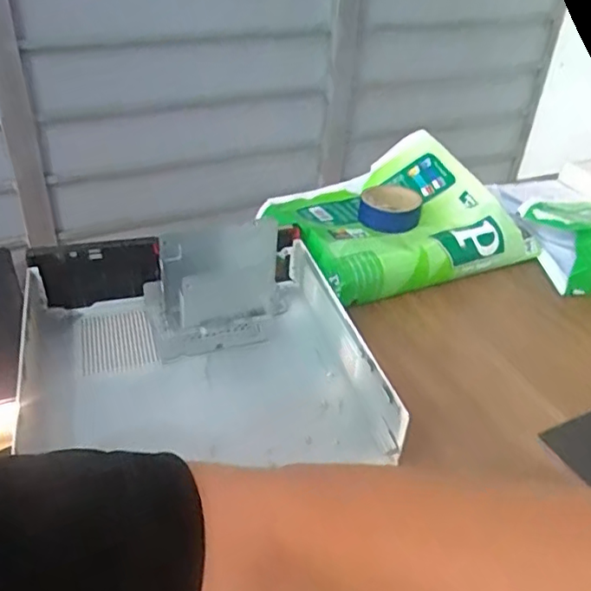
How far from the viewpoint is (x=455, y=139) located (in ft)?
6.211

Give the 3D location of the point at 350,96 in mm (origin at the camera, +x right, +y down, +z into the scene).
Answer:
(149, -539, 1624)

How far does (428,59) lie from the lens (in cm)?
175.3

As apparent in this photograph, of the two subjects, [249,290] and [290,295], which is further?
[290,295]

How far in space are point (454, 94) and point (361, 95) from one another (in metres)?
0.405

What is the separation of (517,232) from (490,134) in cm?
119.4

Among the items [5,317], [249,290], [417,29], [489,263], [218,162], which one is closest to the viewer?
[249,290]

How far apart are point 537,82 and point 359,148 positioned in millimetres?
703

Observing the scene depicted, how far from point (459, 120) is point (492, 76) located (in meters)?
0.166

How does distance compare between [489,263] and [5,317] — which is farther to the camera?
[5,317]

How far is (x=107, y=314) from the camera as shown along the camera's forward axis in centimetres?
70.5

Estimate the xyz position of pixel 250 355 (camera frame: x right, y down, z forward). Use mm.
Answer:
(-53, 70, 695)

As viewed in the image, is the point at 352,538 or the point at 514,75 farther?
the point at 514,75

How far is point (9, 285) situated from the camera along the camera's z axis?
101.1 centimetres

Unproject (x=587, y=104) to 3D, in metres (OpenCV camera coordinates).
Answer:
(0.891, -0.582, 1.825)

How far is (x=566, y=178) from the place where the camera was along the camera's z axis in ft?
3.405

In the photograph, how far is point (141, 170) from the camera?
1291 millimetres

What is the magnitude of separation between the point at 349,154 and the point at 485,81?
58.3 centimetres

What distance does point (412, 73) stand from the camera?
1.752 metres

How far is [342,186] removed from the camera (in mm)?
921

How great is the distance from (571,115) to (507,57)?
26.8cm

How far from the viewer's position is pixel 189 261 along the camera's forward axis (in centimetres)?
70.1

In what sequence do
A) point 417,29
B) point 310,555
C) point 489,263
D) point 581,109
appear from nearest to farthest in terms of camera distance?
point 310,555 < point 489,263 < point 417,29 < point 581,109
